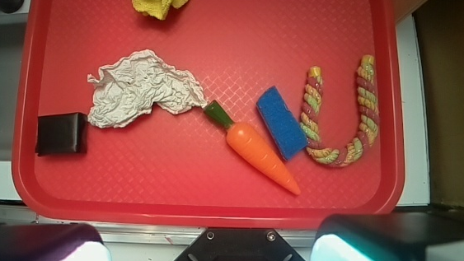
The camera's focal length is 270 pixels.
range to the white crumpled wad at (x=139, y=90) (cm): 29.2
the blue sponge at (x=280, y=122) distance from viewpoint (cm): 28.4
estimated width of the small black block at (x=61, y=133) (cm): 5.4
the toy carrot at (x=258, y=151) / the white crumpled wad at (x=139, y=90) distance (cm): 14.1
